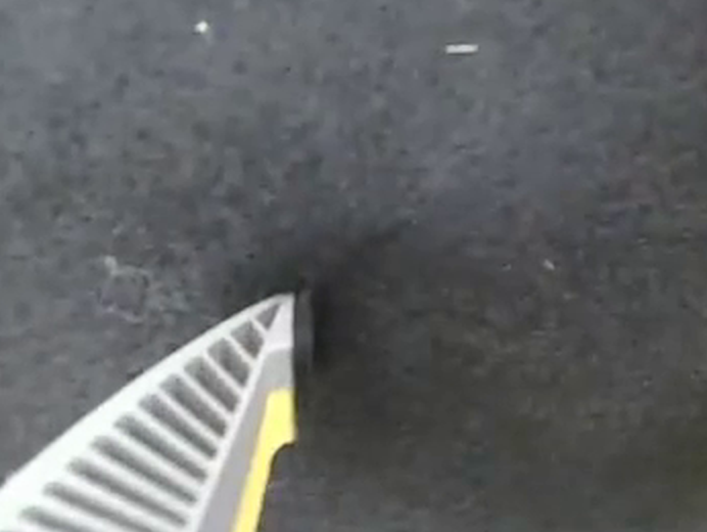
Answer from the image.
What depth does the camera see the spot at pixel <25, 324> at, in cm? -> 13.2 cm.
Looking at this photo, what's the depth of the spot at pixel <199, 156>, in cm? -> 11.8 cm.
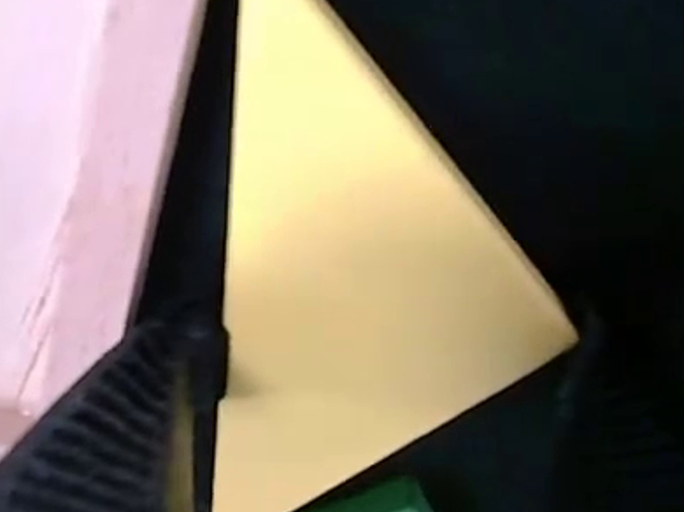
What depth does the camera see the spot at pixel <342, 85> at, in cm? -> 9.4 cm.
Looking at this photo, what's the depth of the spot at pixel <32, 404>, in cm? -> 12.8 cm.
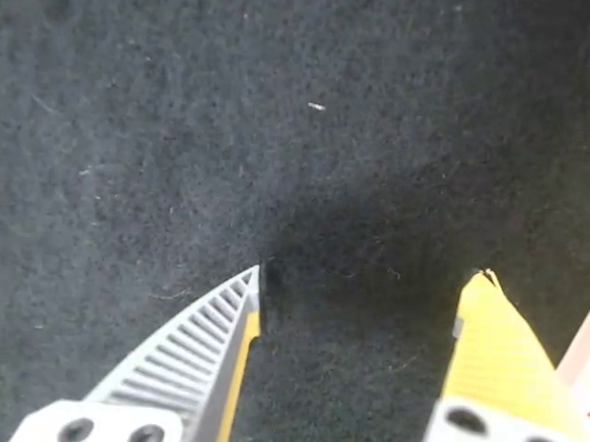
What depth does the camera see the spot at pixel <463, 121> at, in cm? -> 11.2 cm.
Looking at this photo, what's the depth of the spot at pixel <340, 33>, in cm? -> 10.5 cm.
